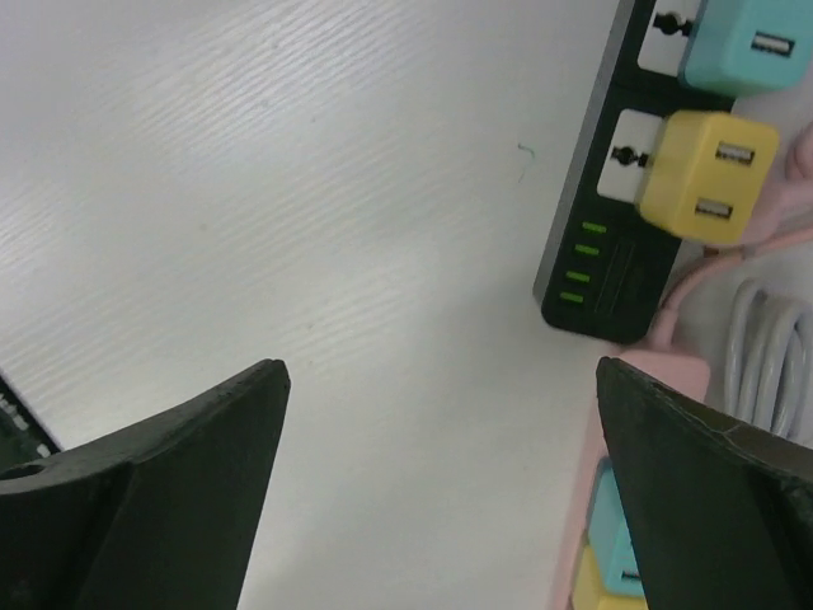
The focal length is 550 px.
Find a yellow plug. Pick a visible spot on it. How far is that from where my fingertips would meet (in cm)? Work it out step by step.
Where the fingertips would meet: pixel (438, 368), depth: about 15.0 cm
Yellow plug: pixel (714, 155), depth: about 17.3 cm
Ahead = object depth - fingertip depth = 17.3 - 15.0 = 2.3 cm
Right of the fingertips: about 8.7 cm
Down from the fingertips: about -6.5 cm
Total distance = sqrt(ahead^2 + right^2 + down^2) = sqrt(2.3^2 + 8.7^2 + (-6.5)^2) = 11.1 cm
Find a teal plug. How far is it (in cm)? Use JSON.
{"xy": [755, 38], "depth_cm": 16.1}
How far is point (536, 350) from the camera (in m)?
0.278
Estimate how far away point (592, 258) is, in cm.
23.0
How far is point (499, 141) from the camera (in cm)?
24.7
